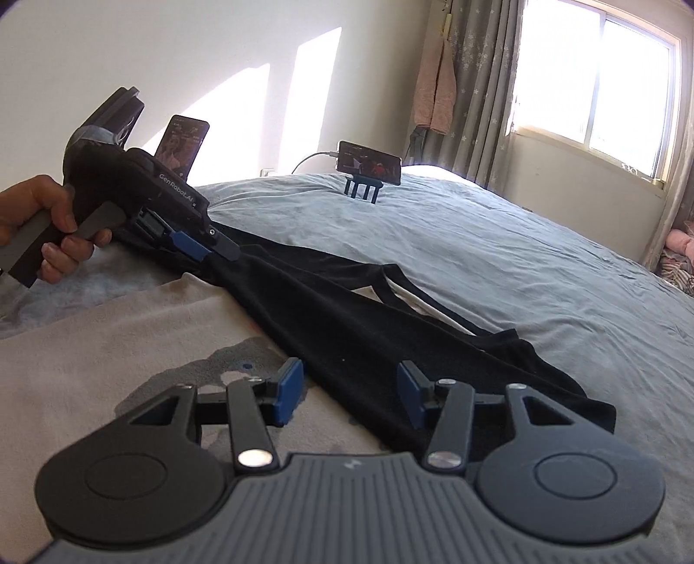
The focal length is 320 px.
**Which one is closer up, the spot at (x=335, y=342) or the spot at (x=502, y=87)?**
The spot at (x=335, y=342).

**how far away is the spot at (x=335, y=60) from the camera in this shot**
Approx. 1.450 m.

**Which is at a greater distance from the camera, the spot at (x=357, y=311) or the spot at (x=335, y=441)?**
The spot at (x=357, y=311).

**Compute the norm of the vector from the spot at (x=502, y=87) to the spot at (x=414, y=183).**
Approx. 1.506 m.

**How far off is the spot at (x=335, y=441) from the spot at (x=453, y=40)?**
Approx. 2.626 m.

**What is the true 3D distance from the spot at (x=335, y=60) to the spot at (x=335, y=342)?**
Approx. 1.767 m.

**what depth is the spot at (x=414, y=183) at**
Approx. 1.046 m.

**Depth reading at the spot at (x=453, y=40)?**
Approx. 1.784 m.

